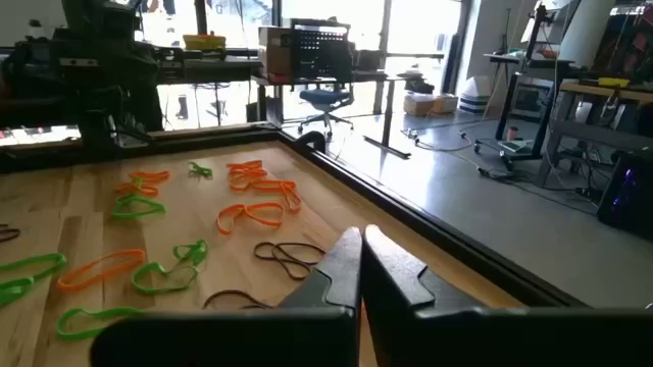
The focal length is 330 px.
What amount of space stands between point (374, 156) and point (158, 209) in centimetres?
291.2

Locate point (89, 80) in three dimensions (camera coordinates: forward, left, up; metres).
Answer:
(0.461, 0.343, 0.147)

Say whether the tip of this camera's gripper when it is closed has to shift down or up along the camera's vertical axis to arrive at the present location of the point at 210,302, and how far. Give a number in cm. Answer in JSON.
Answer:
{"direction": "down", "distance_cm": 9.6}

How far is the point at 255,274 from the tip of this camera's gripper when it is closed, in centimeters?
27.7

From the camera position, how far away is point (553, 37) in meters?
2.736

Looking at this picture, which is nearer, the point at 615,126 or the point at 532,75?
the point at 615,126

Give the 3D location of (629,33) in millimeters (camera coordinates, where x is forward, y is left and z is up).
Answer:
(2313, -2081, 1065)

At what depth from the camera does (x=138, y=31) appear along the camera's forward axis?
0.548m

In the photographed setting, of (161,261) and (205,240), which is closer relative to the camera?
(161,261)

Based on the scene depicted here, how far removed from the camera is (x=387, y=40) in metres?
4.433

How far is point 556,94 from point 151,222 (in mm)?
3209

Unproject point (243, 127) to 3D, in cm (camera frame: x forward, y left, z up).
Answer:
(82.6, 22.4, 14.1)

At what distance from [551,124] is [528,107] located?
1.748 meters

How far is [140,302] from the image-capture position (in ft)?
1.024

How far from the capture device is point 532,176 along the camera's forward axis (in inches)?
115.14

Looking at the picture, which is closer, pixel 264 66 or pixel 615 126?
pixel 264 66

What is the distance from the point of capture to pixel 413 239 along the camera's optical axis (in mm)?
437

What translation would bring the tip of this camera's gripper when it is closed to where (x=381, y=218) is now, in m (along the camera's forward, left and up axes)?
(0.371, -0.059, -0.031)

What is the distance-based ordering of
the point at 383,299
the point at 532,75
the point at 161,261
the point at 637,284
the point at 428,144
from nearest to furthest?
the point at 383,299, the point at 161,261, the point at 637,284, the point at 532,75, the point at 428,144

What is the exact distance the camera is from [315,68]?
93.62 inches

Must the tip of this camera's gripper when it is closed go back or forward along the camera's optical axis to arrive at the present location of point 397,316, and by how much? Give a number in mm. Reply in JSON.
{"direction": "back", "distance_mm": 44}

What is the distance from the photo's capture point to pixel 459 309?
5.7 centimetres

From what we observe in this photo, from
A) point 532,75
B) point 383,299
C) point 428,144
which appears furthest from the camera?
point 428,144

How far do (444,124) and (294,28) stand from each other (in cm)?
291.7

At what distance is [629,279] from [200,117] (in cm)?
346.1

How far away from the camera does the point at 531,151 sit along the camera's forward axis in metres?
3.126

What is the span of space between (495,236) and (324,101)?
6.804 ft
